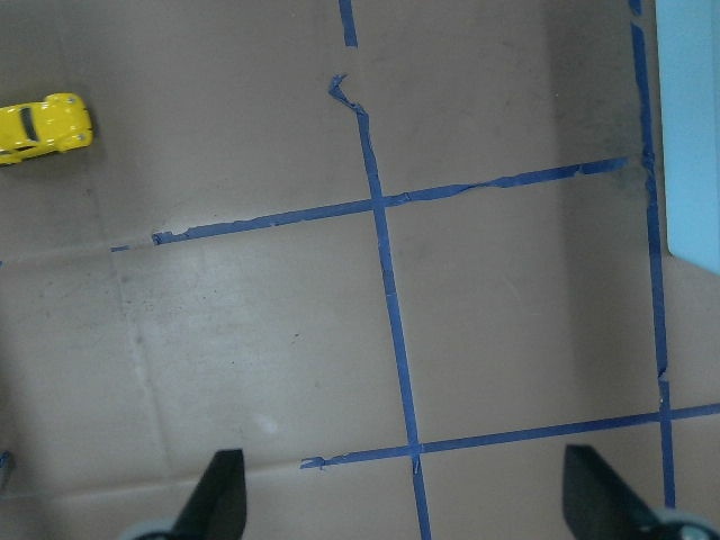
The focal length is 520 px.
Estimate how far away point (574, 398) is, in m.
0.493
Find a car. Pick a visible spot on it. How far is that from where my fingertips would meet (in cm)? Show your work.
Where the fingertips would meet: at (402, 461), depth ≈ 16.0 cm
Car: at (42, 125), depth ≈ 43.9 cm
Forward = object depth - fingertip depth = 43.9 - 16.0 = 27.9 cm
Right of the fingertips ≈ -28.6 cm
Down from the fingertips ≈ -18.0 cm
Total distance = sqrt(forward^2 + right^2 + down^2) = sqrt(27.9^2 + (-28.6)^2 + (-18.0)^2) = 43.8 cm
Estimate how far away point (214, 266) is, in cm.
48.2
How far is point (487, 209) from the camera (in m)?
0.465
